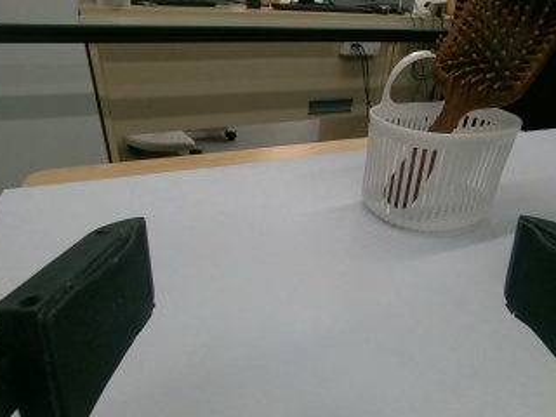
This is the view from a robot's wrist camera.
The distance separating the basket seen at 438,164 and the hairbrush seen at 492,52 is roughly ninety-eight millimetres.
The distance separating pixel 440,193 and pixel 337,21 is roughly one thousand three hundred eight millimetres.
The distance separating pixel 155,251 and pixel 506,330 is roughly two hundred fifty-five millimetres.
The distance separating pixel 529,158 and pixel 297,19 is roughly one thousand one hundred twelve millimetres.
